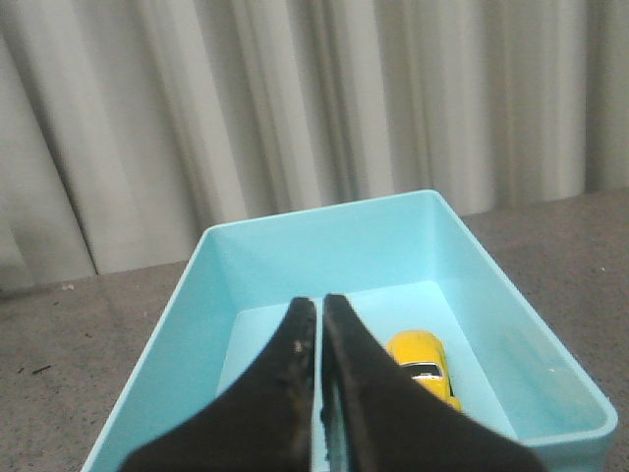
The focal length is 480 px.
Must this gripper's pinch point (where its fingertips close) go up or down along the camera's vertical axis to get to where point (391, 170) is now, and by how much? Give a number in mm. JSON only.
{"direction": "up", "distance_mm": 96}

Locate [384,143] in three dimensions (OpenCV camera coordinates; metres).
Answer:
(0.094, -0.099, 0.652)

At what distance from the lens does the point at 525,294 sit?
484mm

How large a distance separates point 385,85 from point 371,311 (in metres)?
0.300

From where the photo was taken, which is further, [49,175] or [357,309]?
[49,175]

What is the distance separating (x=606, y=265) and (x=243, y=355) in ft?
1.255

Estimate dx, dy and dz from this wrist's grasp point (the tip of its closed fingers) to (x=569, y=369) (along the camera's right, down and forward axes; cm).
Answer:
(12.4, 4.1, 12.1)

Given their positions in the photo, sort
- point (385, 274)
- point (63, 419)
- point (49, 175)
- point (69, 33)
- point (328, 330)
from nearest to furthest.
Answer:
point (328, 330)
point (63, 419)
point (385, 274)
point (69, 33)
point (49, 175)

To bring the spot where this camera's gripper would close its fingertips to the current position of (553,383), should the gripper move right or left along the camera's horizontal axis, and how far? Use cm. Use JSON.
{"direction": "right", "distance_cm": 12.5}

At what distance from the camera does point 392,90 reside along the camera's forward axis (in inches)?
25.10

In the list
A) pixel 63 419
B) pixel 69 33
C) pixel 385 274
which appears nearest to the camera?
pixel 63 419

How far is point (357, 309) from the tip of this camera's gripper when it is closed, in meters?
0.392

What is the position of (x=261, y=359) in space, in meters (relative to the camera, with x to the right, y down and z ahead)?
(-0.009, 0.024, 0.082)

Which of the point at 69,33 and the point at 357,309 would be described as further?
the point at 69,33

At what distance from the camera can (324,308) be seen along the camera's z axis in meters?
0.105

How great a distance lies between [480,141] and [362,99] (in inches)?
6.73

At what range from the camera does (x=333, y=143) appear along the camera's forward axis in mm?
676

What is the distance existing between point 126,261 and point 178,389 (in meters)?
0.415

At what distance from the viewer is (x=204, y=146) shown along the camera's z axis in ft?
2.157

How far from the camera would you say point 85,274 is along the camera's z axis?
71.8cm

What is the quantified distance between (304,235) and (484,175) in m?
0.311

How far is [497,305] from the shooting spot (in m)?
0.331

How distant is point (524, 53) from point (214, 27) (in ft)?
1.325

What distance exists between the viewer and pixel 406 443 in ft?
0.181

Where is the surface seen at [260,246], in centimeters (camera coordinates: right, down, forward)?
(-5.7, 3.1, 51.0)

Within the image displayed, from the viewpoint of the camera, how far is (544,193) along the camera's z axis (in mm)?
703
